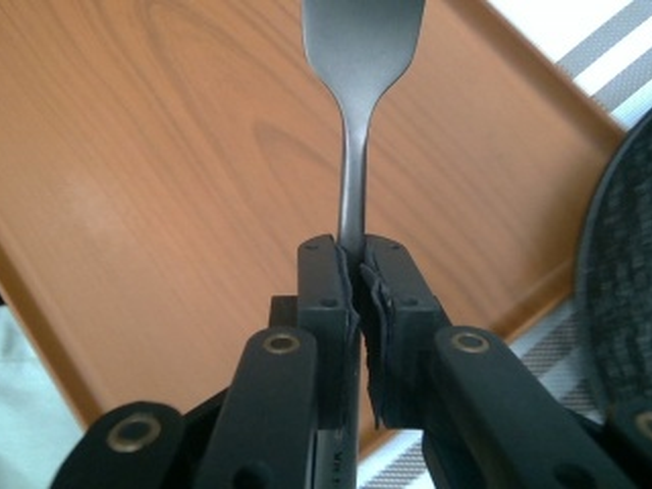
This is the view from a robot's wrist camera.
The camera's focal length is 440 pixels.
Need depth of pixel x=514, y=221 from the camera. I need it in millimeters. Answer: Approximately 202 mm.
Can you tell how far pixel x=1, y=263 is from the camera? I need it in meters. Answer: I'd say 0.217 m.
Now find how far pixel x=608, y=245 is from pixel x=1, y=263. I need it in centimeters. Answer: About 27.7 cm apart.
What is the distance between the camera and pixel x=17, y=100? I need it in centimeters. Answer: It's roughly 23.8 cm from the lens.
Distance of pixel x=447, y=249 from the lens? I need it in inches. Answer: Roughly 8.0 in.
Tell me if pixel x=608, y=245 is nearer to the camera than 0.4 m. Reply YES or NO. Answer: YES
